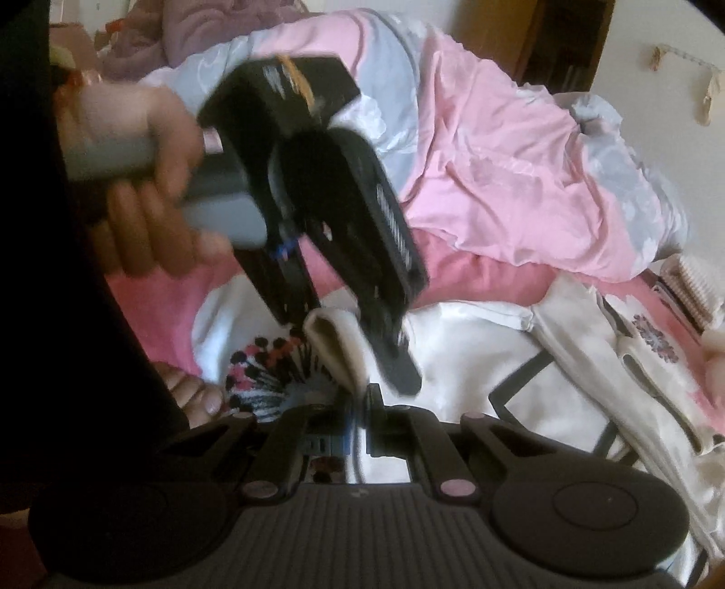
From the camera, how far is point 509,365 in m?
0.280

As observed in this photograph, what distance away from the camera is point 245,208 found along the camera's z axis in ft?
0.449

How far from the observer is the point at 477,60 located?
0.513 meters

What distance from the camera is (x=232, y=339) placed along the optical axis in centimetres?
23.7

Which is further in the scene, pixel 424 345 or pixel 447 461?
pixel 424 345

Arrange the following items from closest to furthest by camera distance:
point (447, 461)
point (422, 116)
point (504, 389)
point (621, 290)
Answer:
point (447, 461) < point (504, 389) < point (422, 116) < point (621, 290)

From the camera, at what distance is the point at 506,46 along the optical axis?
5.710ft

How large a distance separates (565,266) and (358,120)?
39.9 centimetres

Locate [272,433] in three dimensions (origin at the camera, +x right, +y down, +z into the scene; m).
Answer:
(-0.022, 0.030, 0.080)

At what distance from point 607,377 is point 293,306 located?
301 millimetres

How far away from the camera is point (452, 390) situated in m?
0.242

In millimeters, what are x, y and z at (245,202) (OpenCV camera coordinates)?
(-50, -48, 134)

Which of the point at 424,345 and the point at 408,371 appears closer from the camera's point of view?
the point at 408,371

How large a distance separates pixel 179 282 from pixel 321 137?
20.1 cm

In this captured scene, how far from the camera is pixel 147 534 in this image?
38 mm

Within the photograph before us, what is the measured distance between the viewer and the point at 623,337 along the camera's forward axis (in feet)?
1.165

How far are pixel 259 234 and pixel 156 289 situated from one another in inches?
6.55
